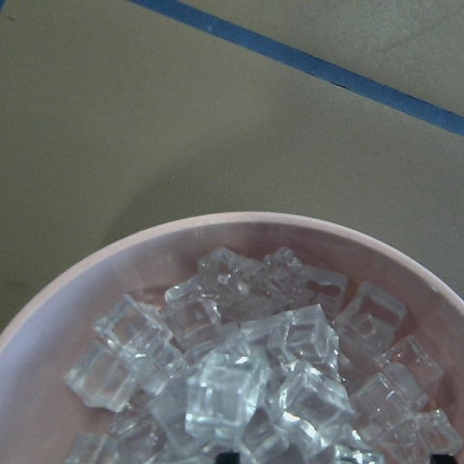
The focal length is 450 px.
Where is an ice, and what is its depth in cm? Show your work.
Pixel: (100, 379)
Opposite edges: (78, 362), (126, 399)
Span in pixels = √((126 - 78)² + (399 - 362)²) = 61 px
Actual span ≈ 2.7 cm
Distance from the camera = focal length × actual span / span in pixels = 450 × 2.7 / 61 = 19.9 cm
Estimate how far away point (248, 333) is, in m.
0.197
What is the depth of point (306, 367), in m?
0.186
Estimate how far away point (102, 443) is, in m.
0.201
